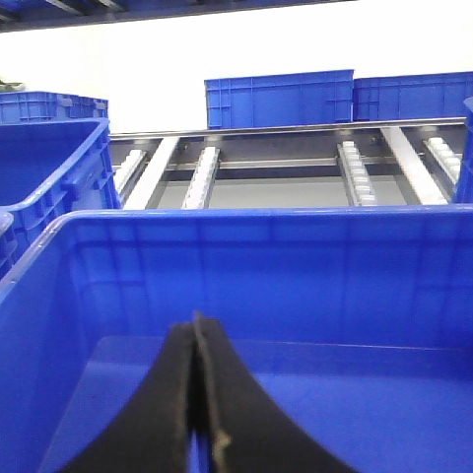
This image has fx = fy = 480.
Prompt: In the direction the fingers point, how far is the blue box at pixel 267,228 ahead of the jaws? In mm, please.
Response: Close to 331 millimetres.

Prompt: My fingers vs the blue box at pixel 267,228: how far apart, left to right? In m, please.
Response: I'd say 0.07 metres to the right.

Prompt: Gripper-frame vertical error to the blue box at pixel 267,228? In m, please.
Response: Move 0.09 metres down.

